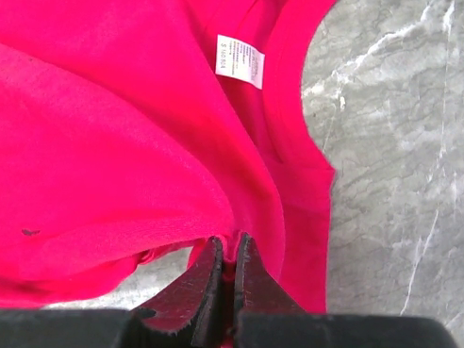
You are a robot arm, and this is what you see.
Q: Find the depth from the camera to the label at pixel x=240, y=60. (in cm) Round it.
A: Roughly 25 centimetres from the viewpoint.
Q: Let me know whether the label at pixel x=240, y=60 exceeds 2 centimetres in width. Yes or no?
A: yes
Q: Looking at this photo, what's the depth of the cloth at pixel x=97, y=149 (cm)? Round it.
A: Somewhere near 25 centimetres.
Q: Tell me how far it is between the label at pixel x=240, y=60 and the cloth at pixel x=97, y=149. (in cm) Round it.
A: The distance is about 11 centimetres.
